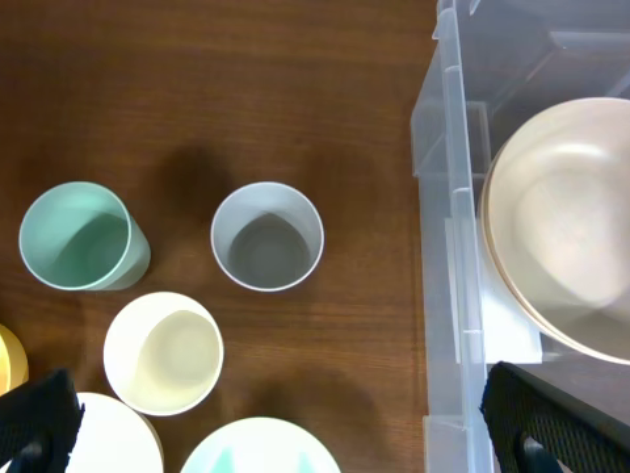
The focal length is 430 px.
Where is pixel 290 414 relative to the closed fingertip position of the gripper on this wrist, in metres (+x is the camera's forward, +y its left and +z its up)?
(0.248, 0.012, -0.110)

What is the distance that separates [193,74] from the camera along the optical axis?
1.357ft

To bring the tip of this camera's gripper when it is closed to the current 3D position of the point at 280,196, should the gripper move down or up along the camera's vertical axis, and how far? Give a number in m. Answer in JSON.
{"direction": "up", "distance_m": 0.064}

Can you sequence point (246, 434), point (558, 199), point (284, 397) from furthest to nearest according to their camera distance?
point (558, 199), point (284, 397), point (246, 434)

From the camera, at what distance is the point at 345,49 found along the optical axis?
43.2 centimetres

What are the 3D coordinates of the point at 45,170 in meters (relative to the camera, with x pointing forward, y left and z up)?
(0.378, 0.251, 0.062)

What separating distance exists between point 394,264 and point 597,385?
0.19 m

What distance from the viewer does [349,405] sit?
348mm

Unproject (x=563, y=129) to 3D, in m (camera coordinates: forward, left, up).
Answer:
(0.355, -0.200, 0.086)

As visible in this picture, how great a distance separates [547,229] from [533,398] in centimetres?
33.2

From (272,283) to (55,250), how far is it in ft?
0.57

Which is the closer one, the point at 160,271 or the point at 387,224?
the point at 160,271

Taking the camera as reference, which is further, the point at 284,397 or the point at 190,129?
the point at 190,129

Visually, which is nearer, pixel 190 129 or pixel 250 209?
pixel 250 209

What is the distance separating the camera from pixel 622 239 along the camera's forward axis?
371 mm

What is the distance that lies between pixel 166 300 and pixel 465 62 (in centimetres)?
30.2

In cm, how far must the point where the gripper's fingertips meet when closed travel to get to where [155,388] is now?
24.8

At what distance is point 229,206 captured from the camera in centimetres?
30.2

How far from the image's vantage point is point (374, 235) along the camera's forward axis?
385mm

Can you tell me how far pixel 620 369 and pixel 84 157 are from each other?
1.659 ft

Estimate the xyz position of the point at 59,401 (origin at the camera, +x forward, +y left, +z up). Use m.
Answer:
(0.084, 0.053, -0.034)

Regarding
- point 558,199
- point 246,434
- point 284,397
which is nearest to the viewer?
point 246,434

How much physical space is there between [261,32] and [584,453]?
0.45 metres

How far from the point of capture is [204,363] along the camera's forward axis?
1.121 feet

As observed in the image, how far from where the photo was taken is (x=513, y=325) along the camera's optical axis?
369mm

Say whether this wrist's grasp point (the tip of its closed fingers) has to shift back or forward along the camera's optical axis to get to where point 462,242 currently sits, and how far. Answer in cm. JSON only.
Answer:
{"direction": "forward", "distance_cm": 14.2}

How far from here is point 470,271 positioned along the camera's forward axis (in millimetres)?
227
